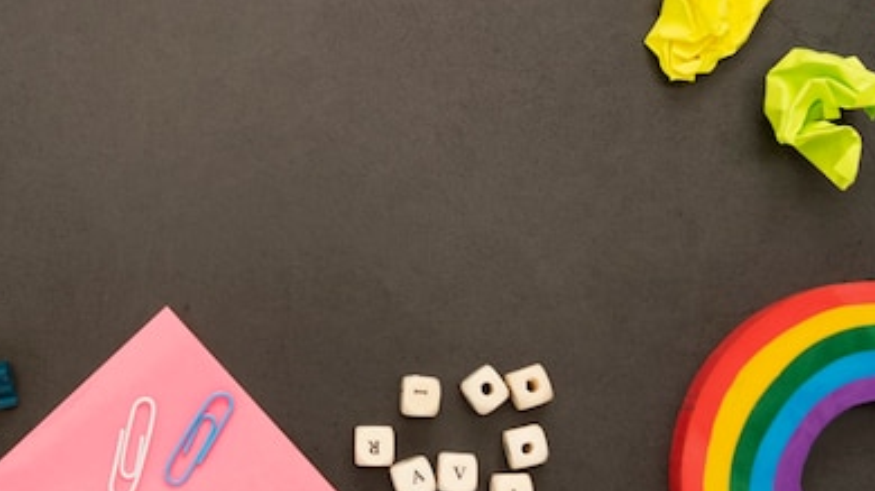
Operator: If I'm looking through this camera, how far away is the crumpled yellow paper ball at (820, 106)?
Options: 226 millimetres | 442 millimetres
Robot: 442 millimetres
